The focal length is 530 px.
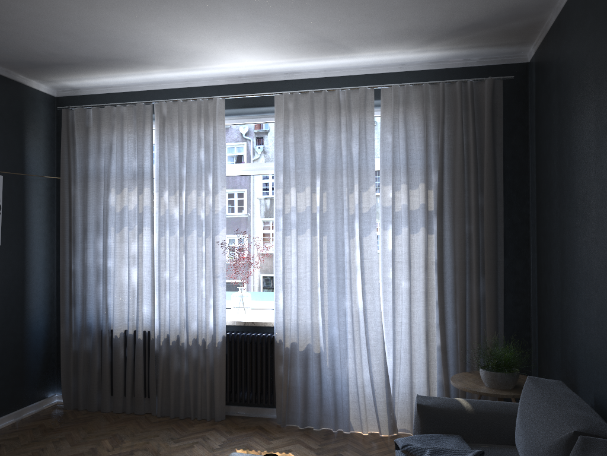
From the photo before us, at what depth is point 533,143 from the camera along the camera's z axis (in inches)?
159

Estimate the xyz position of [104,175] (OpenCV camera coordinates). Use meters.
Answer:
(-1.80, -0.55, 4.77)

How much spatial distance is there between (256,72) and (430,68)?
1469mm

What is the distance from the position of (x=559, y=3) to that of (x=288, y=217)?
2402 millimetres

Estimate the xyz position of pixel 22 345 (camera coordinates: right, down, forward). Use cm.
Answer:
(-249, 97, 464)

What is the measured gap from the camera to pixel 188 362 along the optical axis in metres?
4.54

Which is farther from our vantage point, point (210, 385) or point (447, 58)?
point (210, 385)

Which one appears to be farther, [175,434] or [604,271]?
[175,434]

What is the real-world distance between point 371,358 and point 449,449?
157cm

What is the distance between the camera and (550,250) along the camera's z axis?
355 cm

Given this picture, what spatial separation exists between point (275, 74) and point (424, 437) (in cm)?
318

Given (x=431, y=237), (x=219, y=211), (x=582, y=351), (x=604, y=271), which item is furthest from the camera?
(x=219, y=211)

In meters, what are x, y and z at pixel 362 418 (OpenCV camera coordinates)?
(0.47, 1.44, 4.17)

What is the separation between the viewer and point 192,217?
15.0 ft

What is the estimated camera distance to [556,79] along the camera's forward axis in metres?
3.36

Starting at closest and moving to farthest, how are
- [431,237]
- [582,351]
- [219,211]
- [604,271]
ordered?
[604,271] < [582,351] < [431,237] < [219,211]

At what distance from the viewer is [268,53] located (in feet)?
13.5

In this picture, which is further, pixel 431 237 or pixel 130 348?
pixel 130 348

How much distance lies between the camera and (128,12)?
3.37 metres

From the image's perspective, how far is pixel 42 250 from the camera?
16.1ft

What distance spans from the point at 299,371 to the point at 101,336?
1.88 m

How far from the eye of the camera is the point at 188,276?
4.55 meters

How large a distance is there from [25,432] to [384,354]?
2.96m
